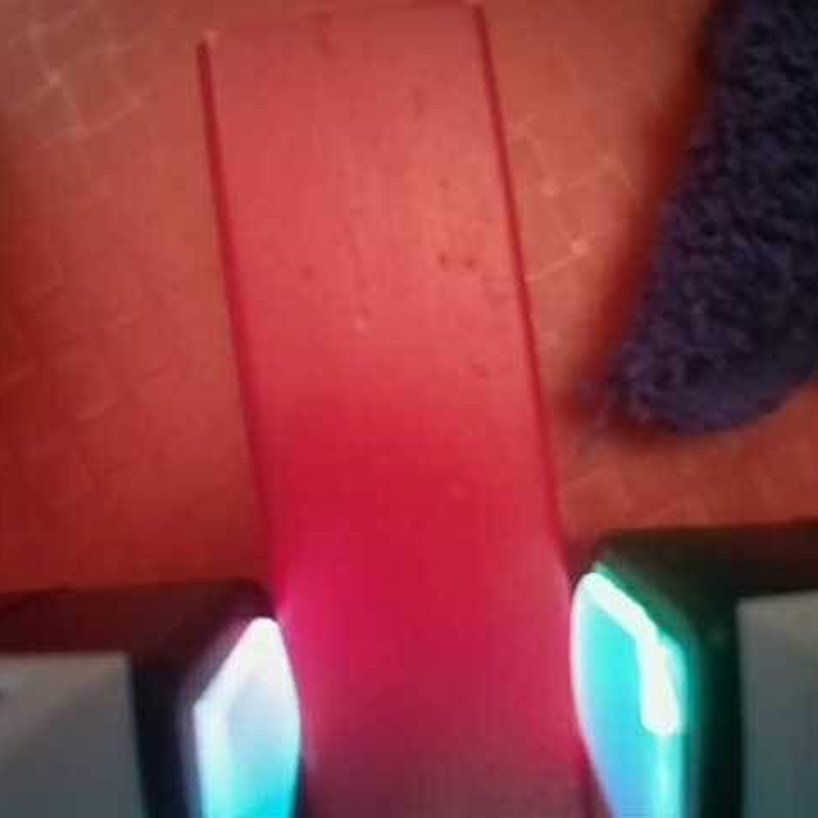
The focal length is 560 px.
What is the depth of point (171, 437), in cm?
6.6
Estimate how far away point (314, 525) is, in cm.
6.2
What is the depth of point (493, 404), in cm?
6.2
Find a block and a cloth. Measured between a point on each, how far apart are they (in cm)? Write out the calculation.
Block: at (380, 391), depth ≈ 6.2 cm
Cloth: at (815, 222), depth ≈ 5.3 cm
Gap in the image plane ≈ 4.6 cm
Depth gap = 6.2 - 5.3 = 0.9 cm
Straight-line distance = √(gap in the image plane² + depth gap²) = √(4.6² + 0.9²) = 4.7 cm
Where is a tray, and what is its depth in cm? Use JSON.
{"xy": [65, 426], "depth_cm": 6.5}
